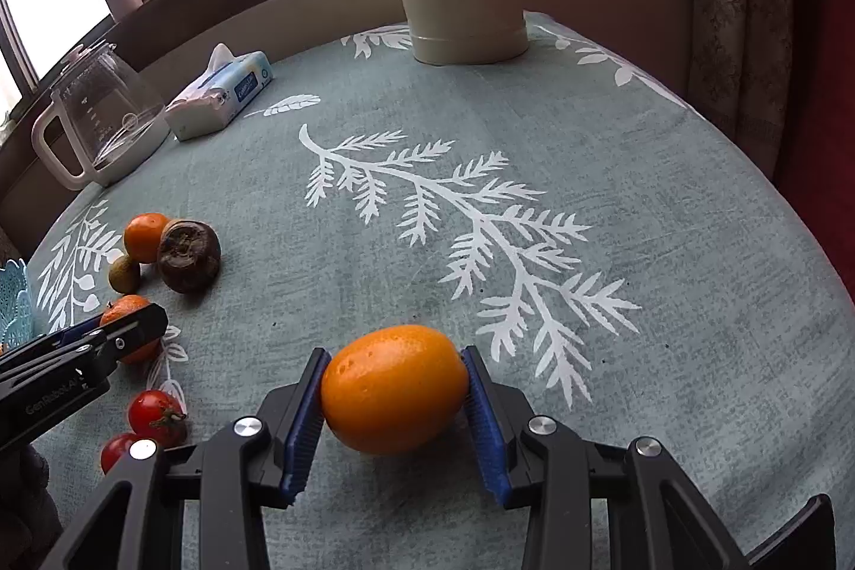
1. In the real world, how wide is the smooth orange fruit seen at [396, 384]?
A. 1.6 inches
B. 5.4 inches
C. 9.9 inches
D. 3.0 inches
A. 1.6 inches
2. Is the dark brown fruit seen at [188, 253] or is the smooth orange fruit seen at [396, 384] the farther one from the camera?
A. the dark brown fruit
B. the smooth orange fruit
A. the dark brown fruit
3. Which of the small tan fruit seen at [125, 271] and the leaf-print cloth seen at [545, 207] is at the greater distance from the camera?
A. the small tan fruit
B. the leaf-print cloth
A. the small tan fruit
